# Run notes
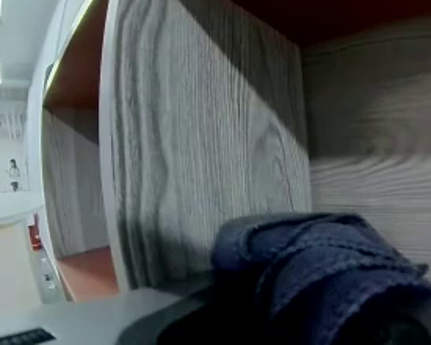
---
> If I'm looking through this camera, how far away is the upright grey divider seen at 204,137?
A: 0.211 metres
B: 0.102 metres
B
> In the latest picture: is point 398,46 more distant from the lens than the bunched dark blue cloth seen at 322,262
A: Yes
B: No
A
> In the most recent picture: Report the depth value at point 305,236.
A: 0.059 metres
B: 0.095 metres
B
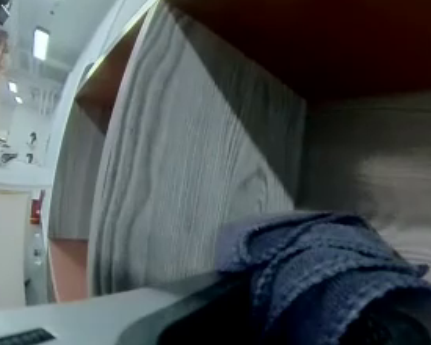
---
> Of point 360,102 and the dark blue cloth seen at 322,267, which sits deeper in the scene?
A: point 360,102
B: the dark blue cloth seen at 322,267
A
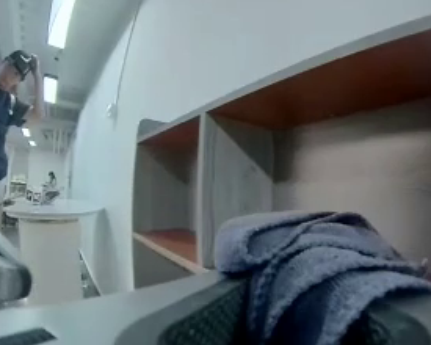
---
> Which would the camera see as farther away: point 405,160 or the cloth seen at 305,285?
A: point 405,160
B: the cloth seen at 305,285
A
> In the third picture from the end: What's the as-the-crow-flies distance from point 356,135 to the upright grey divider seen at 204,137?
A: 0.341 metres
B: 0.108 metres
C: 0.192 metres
B
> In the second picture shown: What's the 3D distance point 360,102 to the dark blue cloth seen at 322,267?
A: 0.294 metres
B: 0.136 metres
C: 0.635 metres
B
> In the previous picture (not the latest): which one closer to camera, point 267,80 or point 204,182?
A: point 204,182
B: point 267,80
A
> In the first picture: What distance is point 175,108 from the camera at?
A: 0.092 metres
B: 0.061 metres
A
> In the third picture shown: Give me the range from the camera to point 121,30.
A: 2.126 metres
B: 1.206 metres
A
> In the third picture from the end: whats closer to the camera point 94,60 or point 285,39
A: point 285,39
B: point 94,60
A
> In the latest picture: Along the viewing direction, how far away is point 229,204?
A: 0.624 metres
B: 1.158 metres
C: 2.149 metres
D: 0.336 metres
D
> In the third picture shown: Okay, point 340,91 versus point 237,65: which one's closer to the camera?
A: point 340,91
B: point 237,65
A
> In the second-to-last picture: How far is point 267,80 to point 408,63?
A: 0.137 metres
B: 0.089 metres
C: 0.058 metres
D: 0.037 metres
B
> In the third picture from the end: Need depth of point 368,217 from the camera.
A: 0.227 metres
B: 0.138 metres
B
